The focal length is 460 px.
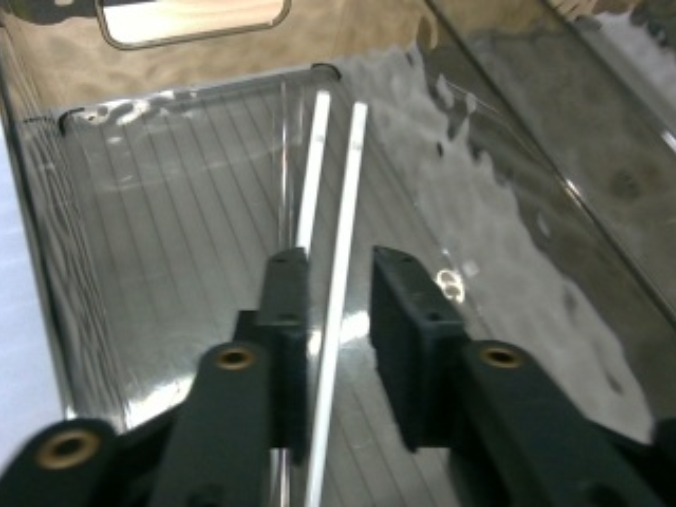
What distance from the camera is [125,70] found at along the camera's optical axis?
0.209 meters

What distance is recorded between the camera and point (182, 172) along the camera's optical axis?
20.9cm

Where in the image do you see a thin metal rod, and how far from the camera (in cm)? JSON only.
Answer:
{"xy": [345, 191], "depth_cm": 21.7}

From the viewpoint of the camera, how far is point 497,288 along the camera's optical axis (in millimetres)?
193

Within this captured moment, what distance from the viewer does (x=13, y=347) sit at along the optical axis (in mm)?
159

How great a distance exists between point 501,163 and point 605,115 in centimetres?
5.1

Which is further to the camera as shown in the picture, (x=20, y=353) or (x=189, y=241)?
(x=189, y=241)

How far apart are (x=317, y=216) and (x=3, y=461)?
0.151 m

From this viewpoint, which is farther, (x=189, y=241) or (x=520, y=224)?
(x=189, y=241)

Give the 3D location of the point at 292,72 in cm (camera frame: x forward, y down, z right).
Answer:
(25.2, -10.0, -2.5)

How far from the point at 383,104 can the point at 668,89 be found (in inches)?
8.02

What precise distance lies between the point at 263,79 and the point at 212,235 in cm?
10.0

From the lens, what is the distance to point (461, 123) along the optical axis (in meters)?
0.183

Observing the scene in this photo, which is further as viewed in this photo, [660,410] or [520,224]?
[520,224]

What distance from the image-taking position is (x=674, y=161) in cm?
16.8

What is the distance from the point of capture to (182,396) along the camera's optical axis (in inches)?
6.50

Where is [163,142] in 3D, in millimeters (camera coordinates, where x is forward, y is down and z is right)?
(214, -53, -84)

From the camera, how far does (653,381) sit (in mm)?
143
